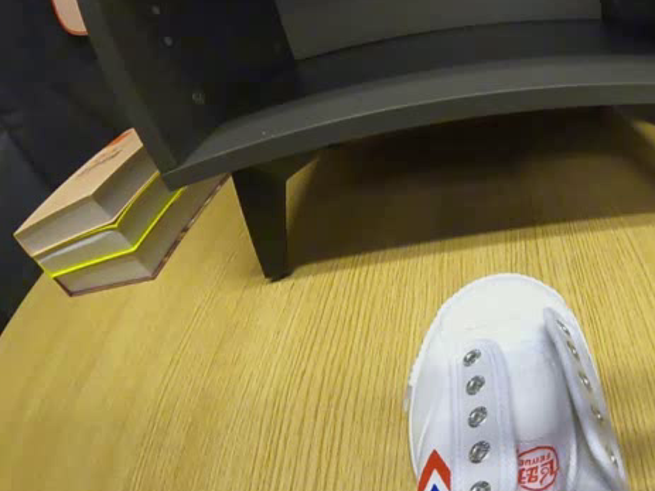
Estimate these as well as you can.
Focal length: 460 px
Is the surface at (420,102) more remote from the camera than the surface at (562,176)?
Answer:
no
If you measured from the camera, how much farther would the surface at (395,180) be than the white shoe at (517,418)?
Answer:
0.259 m
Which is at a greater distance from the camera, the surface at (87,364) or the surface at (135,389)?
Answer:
the surface at (87,364)
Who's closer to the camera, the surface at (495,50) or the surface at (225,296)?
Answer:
the surface at (495,50)
